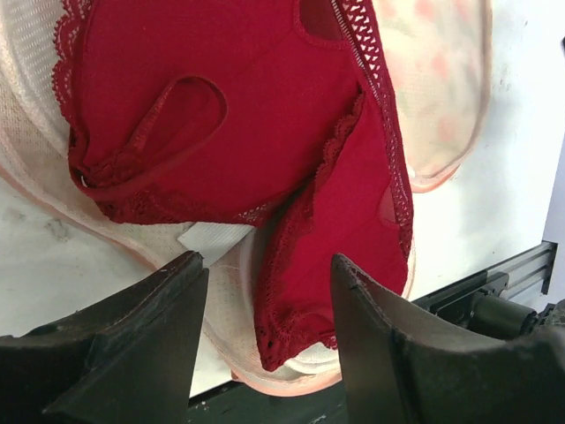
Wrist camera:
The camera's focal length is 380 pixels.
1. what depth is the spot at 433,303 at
39.3 centimetres
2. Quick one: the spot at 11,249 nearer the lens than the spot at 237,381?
yes
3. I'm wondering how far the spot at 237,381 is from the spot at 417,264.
20.3 centimetres
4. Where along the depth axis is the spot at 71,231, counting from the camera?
16.0 centimetres
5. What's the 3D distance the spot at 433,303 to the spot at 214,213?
30.4 centimetres
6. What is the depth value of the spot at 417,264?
35.7 centimetres
